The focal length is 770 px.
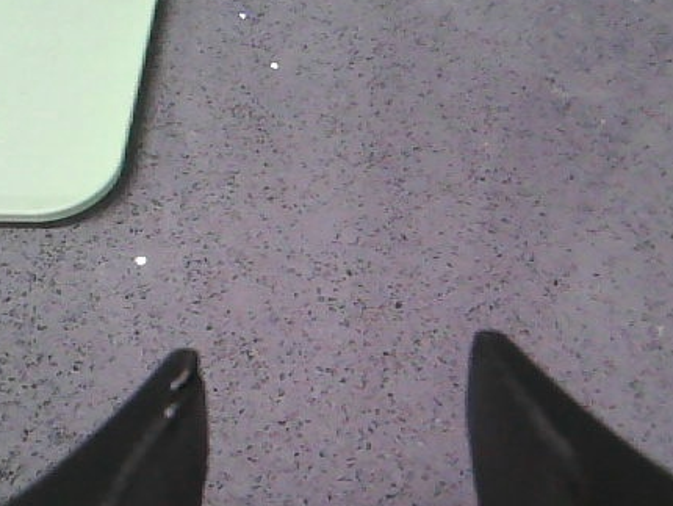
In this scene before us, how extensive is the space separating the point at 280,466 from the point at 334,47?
24.2 centimetres

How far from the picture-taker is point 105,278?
0.343 metres

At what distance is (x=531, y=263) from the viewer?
358 mm

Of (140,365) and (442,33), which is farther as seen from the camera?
(442,33)

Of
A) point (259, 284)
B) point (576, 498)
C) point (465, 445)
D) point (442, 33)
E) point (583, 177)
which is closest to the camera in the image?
point (576, 498)

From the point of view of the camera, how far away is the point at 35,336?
0.326 meters

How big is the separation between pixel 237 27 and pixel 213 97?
6.0 centimetres

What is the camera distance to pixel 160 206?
1.205 feet

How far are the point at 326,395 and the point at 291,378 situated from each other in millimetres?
16

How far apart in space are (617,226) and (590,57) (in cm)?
12.3

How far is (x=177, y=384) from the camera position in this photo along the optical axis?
100 millimetres

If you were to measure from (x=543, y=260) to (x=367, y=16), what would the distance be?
191 mm

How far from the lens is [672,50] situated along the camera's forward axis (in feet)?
1.471

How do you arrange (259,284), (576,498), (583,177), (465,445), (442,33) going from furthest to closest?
1. (442,33)
2. (583,177)
3. (259,284)
4. (465,445)
5. (576,498)

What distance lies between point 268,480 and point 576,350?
0.140 metres

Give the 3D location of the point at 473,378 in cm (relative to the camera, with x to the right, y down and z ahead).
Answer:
(1.9, 1.7, 10.9)

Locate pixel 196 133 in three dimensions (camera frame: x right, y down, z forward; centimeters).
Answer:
(-7.3, -6.1, 39.4)

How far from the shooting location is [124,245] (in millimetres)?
354

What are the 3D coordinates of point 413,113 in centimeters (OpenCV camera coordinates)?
(4.2, -7.5, 41.0)

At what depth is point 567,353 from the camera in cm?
33.3

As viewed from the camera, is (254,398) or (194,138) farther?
(194,138)

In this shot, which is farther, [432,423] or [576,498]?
[432,423]

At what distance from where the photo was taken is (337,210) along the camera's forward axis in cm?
37.0
